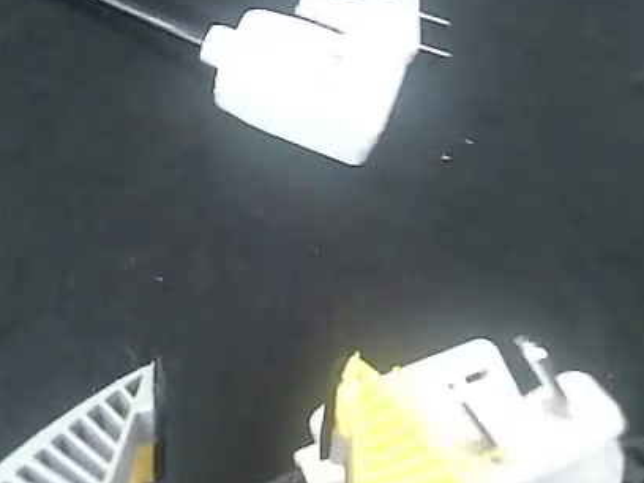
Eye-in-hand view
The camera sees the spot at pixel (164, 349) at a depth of 179 millimeters.
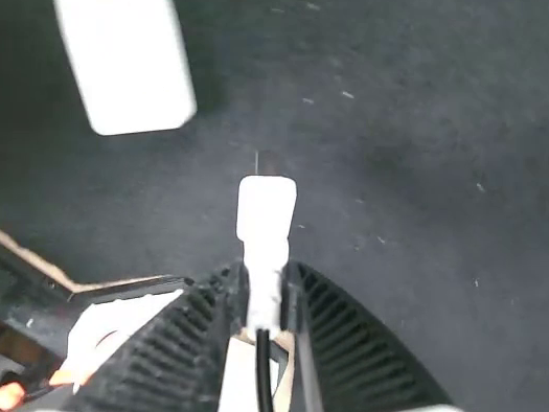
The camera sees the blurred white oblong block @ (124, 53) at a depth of 138 millimeters.
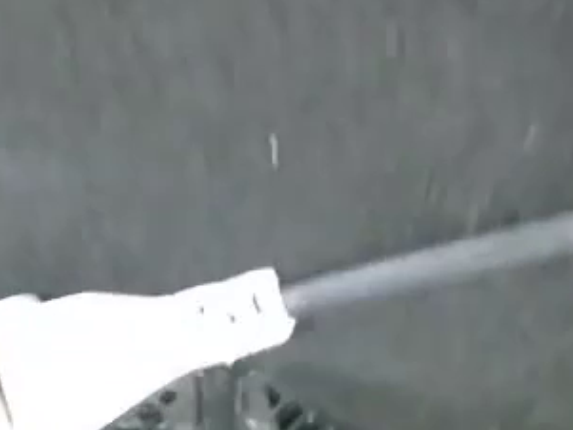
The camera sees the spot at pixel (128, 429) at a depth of 109 millimeters.
